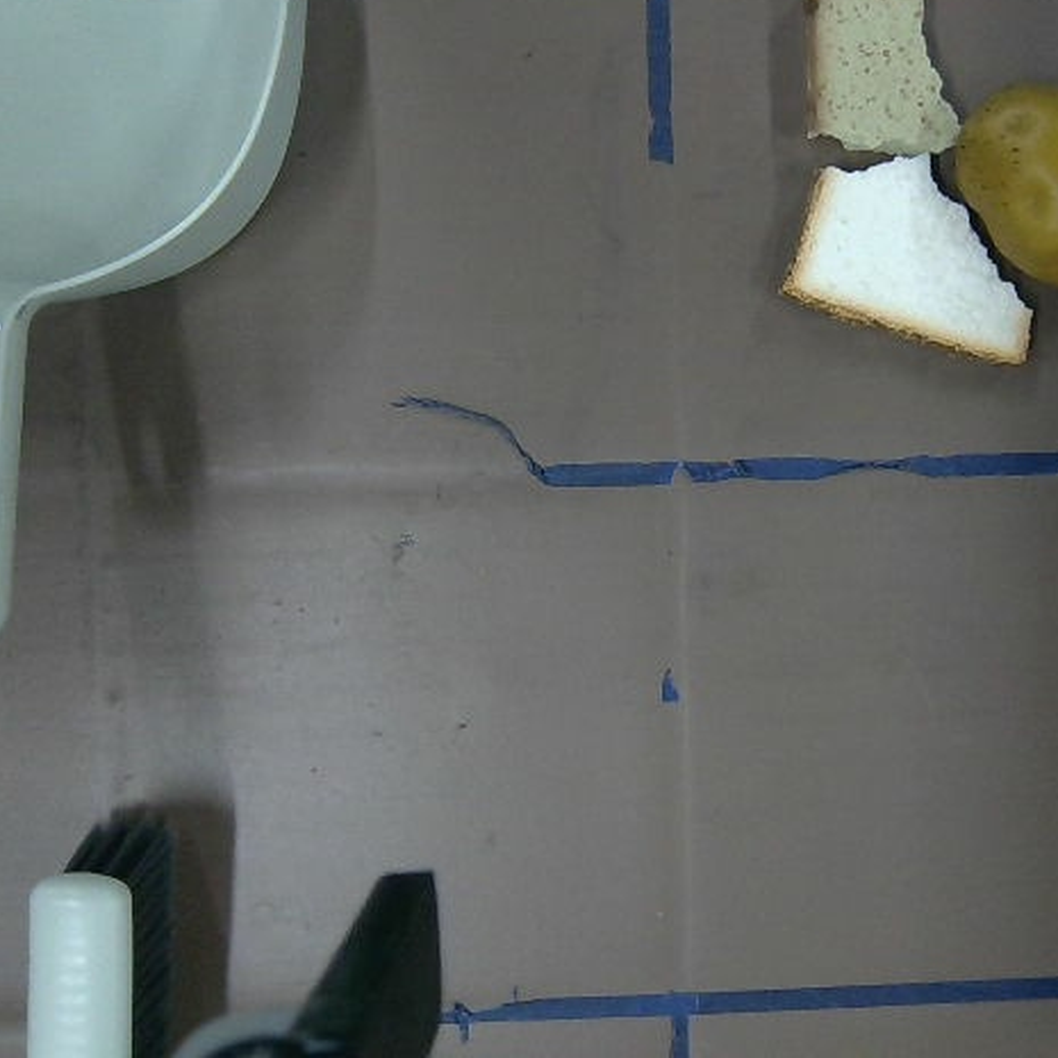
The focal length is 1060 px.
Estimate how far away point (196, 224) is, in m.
0.396
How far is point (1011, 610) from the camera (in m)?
0.473
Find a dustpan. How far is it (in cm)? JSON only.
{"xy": [119, 96], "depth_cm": 44.6}
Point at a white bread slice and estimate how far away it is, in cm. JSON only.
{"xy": [893, 260], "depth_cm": 44.8}
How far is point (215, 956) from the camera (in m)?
0.468
